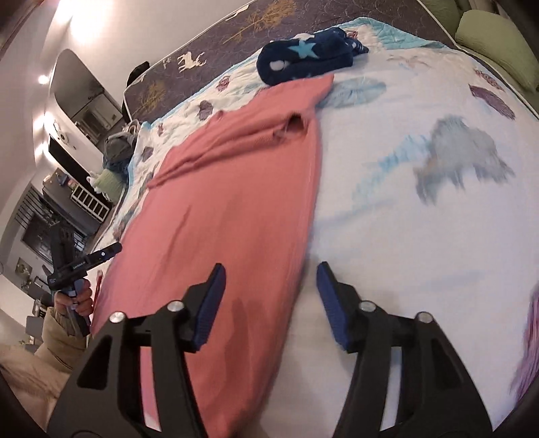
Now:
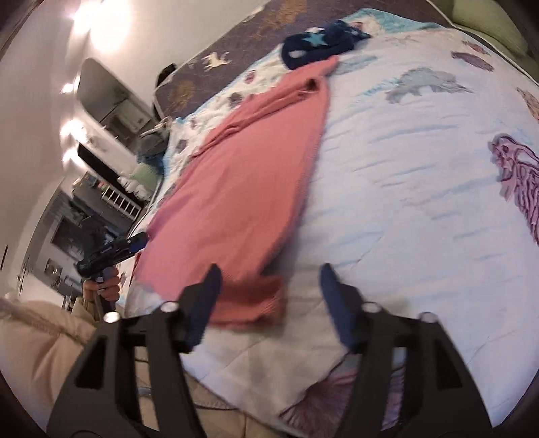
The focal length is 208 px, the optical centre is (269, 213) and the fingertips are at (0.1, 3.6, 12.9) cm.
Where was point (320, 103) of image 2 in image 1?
[307, 157]
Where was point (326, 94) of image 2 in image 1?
[317, 143]
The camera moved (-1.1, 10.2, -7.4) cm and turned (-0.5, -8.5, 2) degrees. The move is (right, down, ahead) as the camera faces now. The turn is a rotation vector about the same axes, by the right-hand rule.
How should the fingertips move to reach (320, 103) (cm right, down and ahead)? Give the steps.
In image 1: (307, 157)
Lens distortion: too large to triangulate
Estimated depth ~ 23.7 cm
Right of the camera ~ 6.6 cm
Down from the camera ~ -14.3 cm
From the fingertips = (right, down, depth) - fingertips = (6.6, -14.3, 23.7) - (0.1, 3.6, 12.9) = (6.5, -17.9, 10.8) cm
Would closing now pinch that exact spot? no
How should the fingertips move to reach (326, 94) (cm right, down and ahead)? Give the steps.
In image 1: (317, 143)
Lens distortion: too large to triangulate
Estimated depth ~ 24.0 cm
Right of the camera ~ 7.7 cm
Down from the camera ~ -16.1 cm
From the fingertips = (right, down, depth) - fingertips = (7.7, -16.1, 24.0) - (0.1, 3.6, 12.9) = (7.6, -19.7, 11.1) cm
Would closing now pinch that exact spot? no
